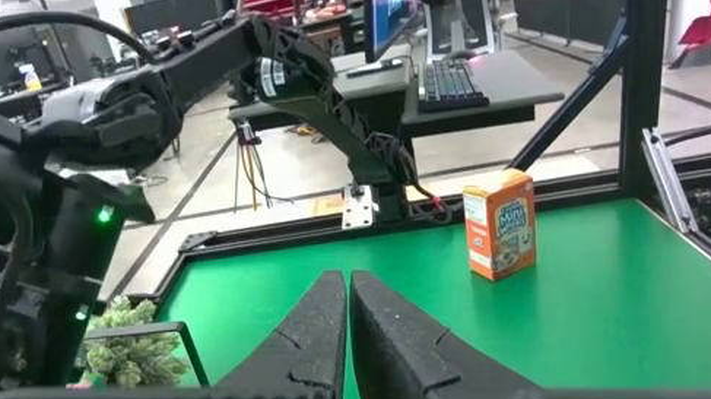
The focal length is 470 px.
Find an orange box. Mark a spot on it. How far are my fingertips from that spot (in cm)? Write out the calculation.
Where the fingertips would meet: pixel (347, 290), depth ≈ 11.0 cm
Orange box: pixel (498, 195), depth ≈ 55.7 cm
Ahead = object depth − fingertip depth = 55.7 − 11.0 = 44.7 cm
Right of the fingertips ≈ 22.0 cm
Down from the fingertips ≈ -3.4 cm
Distance = √(ahead² + right² + down²) = √(44.7² + 22.0² + (-3.4)²) = 49.9 cm
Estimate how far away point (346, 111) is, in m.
0.585
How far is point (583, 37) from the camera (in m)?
4.924
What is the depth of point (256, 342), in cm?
59.5
